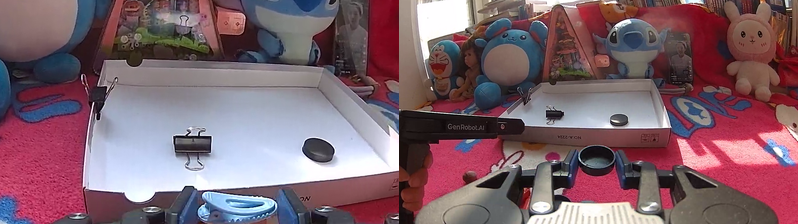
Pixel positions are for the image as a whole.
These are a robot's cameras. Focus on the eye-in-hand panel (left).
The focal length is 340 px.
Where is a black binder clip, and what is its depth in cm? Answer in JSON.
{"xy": [193, 144], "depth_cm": 30.0}
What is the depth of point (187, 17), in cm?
42.6
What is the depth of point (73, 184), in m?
0.24
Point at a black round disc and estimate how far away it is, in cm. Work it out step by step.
Pixel: (318, 150)
Opposite edges: (303, 144), (333, 156)
Span in the image = √((333 - 303)² + (156 - 144)²) = 32 px
Physical span ≈ 3.3 cm
Distance = focal length × physical span / span in the image = 340 × 3.3 / 32 = 35.1 cm
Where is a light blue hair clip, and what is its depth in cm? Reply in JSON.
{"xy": [238, 207], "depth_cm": 14.5}
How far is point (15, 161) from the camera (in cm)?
24.6
